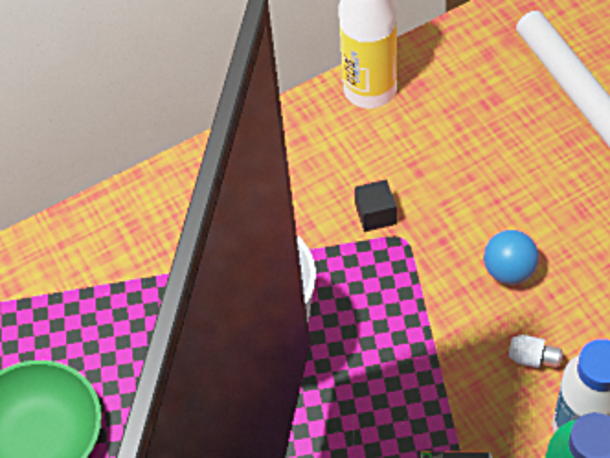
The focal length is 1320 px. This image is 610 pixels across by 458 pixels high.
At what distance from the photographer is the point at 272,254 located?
2.213 ft

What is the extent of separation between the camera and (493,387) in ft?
3.010

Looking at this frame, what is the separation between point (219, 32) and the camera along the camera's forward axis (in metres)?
1.369

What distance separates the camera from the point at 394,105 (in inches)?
41.39

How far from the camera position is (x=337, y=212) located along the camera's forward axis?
3.285 feet

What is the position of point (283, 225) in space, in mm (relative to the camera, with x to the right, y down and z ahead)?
(-11, -2, 695)

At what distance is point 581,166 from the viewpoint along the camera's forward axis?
3.314 feet

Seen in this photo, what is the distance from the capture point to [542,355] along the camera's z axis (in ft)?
2.989

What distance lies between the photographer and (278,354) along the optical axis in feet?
2.408

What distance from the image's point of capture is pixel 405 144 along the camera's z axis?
103.1 cm
